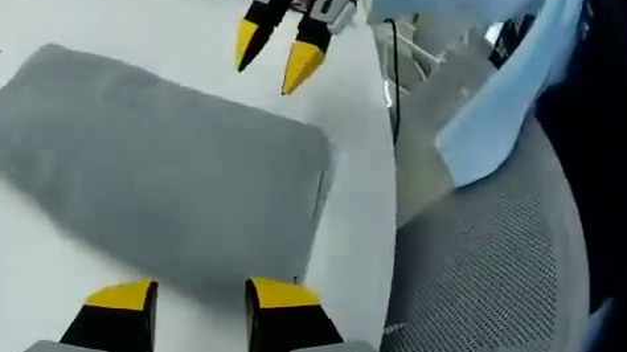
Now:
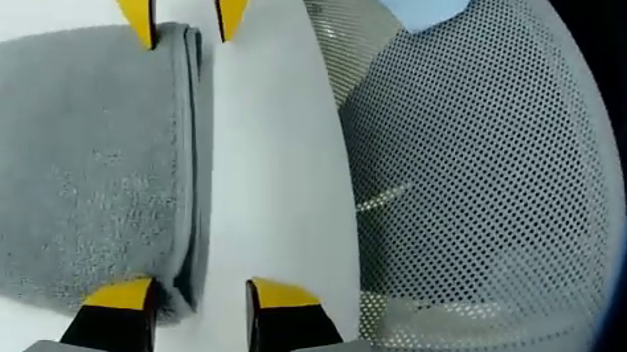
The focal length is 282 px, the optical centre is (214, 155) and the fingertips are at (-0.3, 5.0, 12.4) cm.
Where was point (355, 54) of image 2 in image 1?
[415, 197]
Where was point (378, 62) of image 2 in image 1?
[430, 206]
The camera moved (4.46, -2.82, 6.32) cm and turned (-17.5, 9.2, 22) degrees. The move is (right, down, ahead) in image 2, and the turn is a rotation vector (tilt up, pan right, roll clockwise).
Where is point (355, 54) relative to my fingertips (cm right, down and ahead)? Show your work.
Match in image 1: (415, 197)
Lens distortion: too large to triangulate
Depth ≈ 18.6 cm
Right of the camera ≈ 10.7 cm
Down from the camera ≈ -7.7 cm
Offset = (right, down, depth) − fingertips = (10.7, -7.7, 18.6) − (-0.3, 5.0, 12.4) = (11.0, -12.7, 6.2) cm
Would closing now pinch that exact spot? no
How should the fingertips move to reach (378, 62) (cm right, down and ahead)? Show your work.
Match in image 1: (430, 206)
Lens distortion: too large to triangulate
Depth ≈ 17.1 cm
Right of the camera ≈ 11.9 cm
Down from the camera ≈ -6.7 cm
Offset = (right, down, depth) − fingertips = (11.9, -6.7, 17.1) − (-0.3, 5.0, 12.4) = (12.2, -11.7, 4.7) cm
Would closing now pinch that exact spot? no
